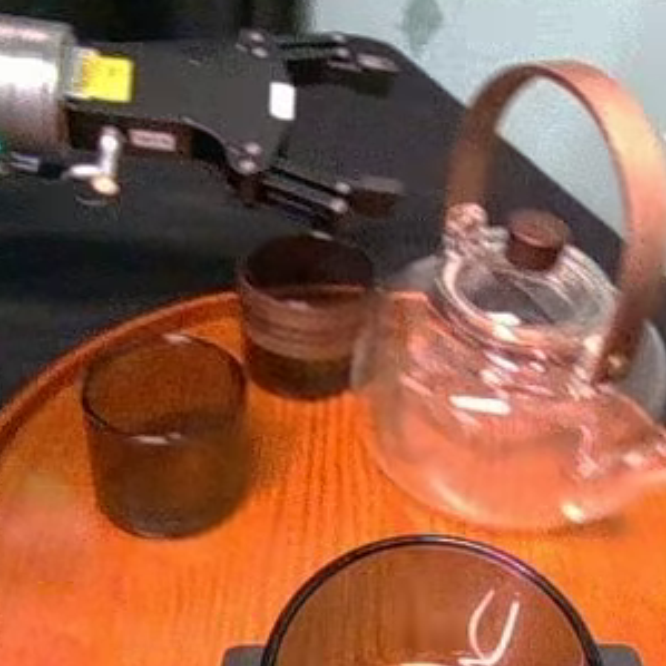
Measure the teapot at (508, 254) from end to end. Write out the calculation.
True size ≈ 18.7 cm
Opposite edges: (488, 81), (541, 528)
Apparent size = √((541 − 488)² + (528 − 81)²) = 450 px
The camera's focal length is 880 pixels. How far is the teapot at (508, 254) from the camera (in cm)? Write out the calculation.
Depth = focal length × true size ÷ apparent size = 880 × 18.7 ÷ 450 = 36.6 cm
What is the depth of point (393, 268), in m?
0.556
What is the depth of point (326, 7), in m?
1.045
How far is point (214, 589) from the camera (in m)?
0.352
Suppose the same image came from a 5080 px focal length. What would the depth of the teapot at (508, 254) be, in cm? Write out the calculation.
Depth = focal length × true size ÷ apparent size = 5080 × 18.7 ÷ 450 = 211.1 cm
